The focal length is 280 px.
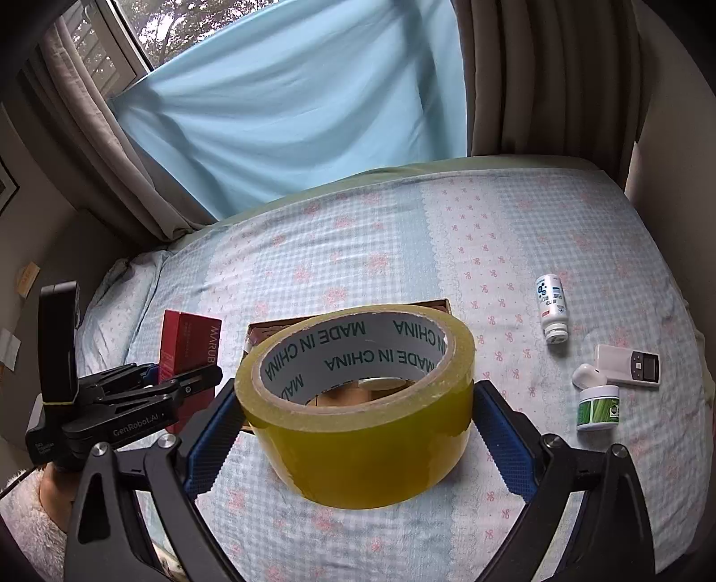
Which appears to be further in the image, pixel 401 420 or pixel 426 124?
pixel 426 124

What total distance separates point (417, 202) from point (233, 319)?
0.50 metres

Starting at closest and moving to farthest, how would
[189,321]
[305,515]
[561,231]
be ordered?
1. [189,321]
2. [305,515]
3. [561,231]

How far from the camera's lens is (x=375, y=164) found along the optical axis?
90.4 centimetres

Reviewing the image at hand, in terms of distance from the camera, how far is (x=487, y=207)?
52.7cm

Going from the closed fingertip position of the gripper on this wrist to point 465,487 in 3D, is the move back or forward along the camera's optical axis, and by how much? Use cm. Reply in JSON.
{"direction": "forward", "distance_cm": 17.2}

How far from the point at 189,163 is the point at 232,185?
8.73 inches

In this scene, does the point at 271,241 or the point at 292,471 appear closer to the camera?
the point at 292,471

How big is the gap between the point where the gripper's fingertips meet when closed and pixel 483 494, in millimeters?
324

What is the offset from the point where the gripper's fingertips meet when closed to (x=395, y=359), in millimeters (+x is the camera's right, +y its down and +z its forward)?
(19, -8, 16)

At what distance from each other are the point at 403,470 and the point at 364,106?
948mm

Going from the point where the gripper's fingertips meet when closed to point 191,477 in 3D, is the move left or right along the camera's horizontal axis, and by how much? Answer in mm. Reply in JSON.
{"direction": "left", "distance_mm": 51}

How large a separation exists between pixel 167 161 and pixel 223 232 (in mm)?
516

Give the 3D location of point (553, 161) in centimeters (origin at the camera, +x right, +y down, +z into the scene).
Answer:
(54.4, -40.6, 54.3)

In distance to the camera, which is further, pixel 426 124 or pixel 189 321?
pixel 426 124

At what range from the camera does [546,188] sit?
1.645ft

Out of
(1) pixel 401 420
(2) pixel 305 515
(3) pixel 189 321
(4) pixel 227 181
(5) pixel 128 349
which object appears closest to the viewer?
(1) pixel 401 420

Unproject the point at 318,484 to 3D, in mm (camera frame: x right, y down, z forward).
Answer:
(-14, 62, 80)

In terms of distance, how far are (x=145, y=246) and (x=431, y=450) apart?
1342 millimetres

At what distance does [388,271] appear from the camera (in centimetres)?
52.1

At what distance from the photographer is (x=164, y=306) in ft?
2.36

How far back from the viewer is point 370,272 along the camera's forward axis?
1.752ft

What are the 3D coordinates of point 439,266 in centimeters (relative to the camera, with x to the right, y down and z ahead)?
(15.0, -7.5, 49.4)

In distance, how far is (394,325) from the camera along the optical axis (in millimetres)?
136

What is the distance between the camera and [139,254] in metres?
0.93

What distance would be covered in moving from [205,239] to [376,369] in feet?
2.85

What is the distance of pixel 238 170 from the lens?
0.92 metres
